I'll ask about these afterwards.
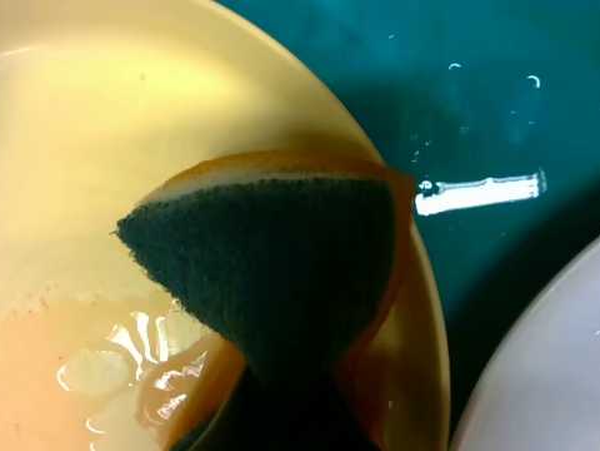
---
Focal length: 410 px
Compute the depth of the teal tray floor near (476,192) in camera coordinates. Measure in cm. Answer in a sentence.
I'd estimate 10.1 centimeters.

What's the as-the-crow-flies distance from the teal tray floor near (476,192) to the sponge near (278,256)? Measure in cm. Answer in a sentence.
That's roughly 5.5 centimeters.

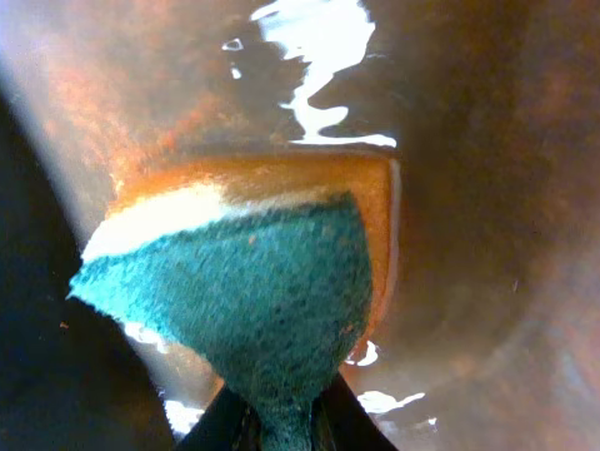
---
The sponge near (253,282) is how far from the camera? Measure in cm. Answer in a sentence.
The depth is 7.1 centimeters.

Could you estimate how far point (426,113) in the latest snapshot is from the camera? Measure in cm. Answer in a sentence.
The camera is 6.7 centimeters from point (426,113) in the latest snapshot.

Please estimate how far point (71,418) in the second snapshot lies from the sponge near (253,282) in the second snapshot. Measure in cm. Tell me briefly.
About 6.7 centimeters, straight-line.

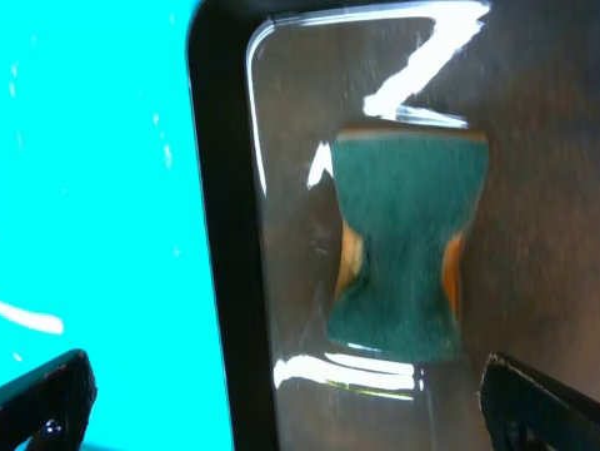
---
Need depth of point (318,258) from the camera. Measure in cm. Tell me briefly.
Close to 19.7 centimeters.

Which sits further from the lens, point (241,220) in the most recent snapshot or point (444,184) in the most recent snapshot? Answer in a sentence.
That would be point (241,220) in the most recent snapshot.

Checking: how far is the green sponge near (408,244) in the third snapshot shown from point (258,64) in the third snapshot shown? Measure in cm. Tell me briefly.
Best guess: 10.3 centimeters.

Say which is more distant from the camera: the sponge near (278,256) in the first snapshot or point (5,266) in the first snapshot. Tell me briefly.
Point (5,266) in the first snapshot, by depth.

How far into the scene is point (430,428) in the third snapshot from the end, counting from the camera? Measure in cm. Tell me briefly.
9.9 centimeters or so.

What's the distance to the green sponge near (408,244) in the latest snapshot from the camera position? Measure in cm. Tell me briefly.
Approximately 15.7 centimeters.

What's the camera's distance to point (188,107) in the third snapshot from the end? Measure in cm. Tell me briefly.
10.4 centimeters, roughly.

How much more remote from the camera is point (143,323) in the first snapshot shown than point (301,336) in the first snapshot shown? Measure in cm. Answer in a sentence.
I'd say 3.6 centimeters.

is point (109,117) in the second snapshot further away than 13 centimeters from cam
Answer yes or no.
No

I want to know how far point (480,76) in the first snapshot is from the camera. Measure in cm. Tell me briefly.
Depth: 9.7 centimeters.

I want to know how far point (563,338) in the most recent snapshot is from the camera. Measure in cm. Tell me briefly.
Depth: 17.7 centimeters.

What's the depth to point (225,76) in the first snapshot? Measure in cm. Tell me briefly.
9.9 centimeters.

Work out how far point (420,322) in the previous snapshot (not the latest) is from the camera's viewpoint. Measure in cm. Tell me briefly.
Looks like 8.9 centimeters.

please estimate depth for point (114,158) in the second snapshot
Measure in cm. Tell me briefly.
8.5 centimeters or so.

